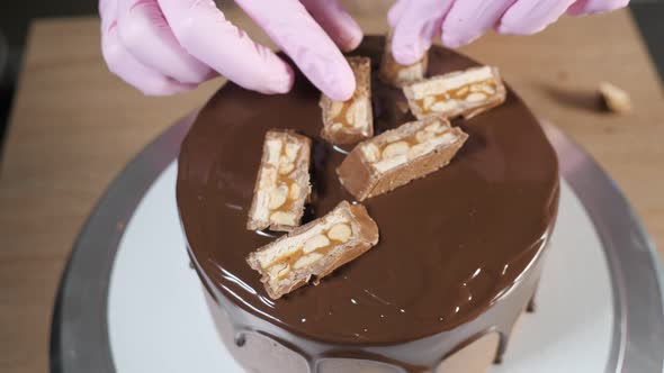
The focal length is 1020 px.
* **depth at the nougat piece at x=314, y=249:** 40 centimetres
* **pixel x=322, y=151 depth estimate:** 44 centimetres
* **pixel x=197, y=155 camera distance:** 44 centimetres
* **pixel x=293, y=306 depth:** 40 centimetres
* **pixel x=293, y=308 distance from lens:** 40 centimetres
